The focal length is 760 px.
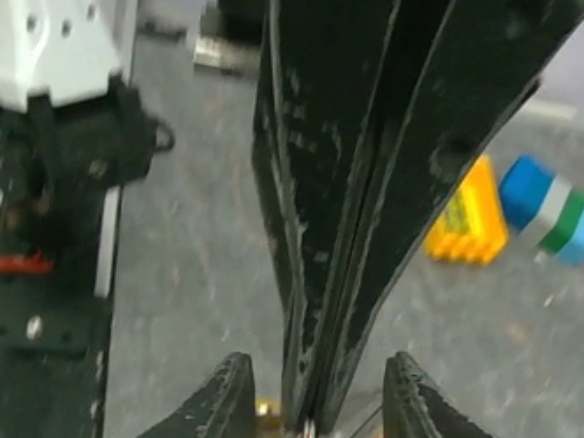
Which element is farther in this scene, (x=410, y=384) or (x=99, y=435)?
(x=99, y=435)

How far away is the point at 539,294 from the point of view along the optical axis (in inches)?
26.20

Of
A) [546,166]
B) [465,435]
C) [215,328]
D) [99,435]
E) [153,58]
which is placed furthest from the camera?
[546,166]

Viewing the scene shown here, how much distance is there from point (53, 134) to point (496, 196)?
1.370 feet

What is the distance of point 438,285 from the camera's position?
63.6 centimetres

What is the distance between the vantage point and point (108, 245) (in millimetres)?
561

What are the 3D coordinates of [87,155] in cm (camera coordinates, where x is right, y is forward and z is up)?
(-11.6, 44.2, 3.5)

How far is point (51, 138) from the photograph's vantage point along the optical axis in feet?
1.404

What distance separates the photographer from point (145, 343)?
0.524 metres

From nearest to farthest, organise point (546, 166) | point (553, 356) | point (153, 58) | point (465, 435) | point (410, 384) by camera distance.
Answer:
point (465, 435), point (410, 384), point (553, 356), point (153, 58), point (546, 166)

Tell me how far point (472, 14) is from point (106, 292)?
0.454 metres

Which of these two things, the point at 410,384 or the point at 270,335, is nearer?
the point at 410,384

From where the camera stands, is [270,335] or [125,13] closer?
[270,335]

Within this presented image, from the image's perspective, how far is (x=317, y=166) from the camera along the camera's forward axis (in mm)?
146

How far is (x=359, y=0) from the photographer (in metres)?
0.120

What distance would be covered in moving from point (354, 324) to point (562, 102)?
0.813 m

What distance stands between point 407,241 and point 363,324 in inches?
0.86

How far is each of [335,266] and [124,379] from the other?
0.380 metres

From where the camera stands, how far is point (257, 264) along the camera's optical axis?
593mm

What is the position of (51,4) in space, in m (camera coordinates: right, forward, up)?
(-0.125, 0.415, 0.112)

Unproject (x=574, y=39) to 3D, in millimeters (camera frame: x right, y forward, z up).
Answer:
(308, 830, 194)

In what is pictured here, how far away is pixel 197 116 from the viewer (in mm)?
669

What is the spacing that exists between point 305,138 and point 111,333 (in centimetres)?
41.1
